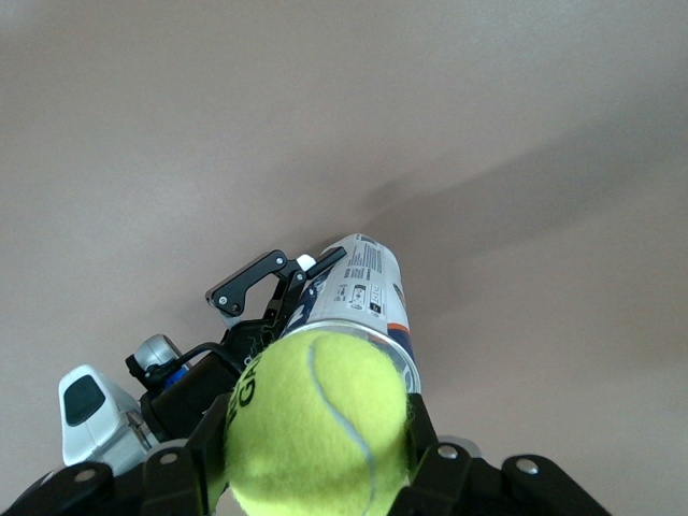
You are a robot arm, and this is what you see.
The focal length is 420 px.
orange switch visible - N
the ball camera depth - 11.8 centimeters
